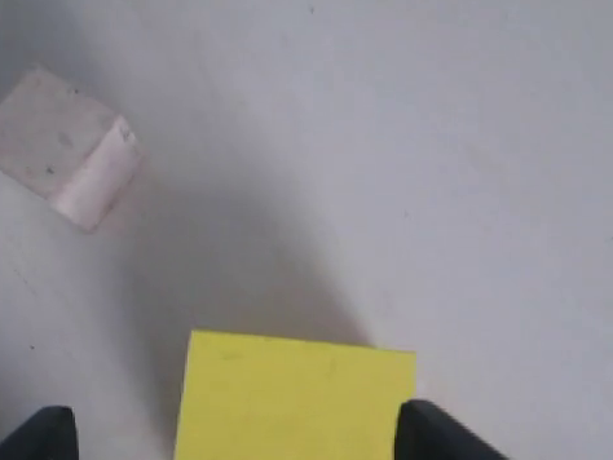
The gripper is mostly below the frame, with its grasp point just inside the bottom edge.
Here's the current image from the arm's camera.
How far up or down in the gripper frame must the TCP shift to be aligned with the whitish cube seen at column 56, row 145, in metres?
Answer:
Up 0.038 m.
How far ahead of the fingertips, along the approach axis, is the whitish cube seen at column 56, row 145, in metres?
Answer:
0.125 m.
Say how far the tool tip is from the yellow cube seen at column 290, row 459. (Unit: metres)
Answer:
0.051 m.
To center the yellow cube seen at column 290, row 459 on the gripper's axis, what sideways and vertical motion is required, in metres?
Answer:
Right 0.015 m and down 0.030 m.
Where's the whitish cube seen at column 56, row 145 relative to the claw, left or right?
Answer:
Left.
